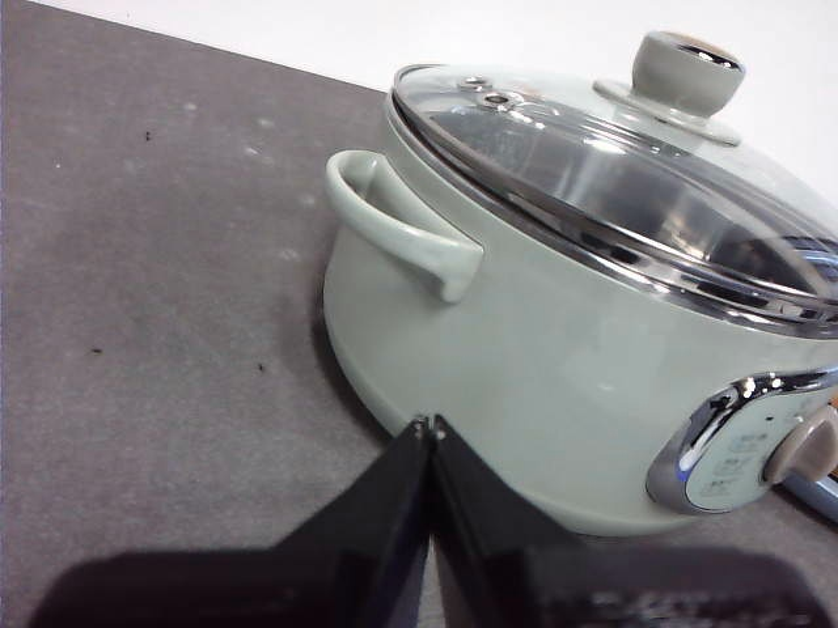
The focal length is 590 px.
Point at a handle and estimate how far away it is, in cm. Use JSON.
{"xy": [452, 261], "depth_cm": 19.9}
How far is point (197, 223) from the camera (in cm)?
38.0
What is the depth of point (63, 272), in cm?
30.4
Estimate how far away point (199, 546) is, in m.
0.216
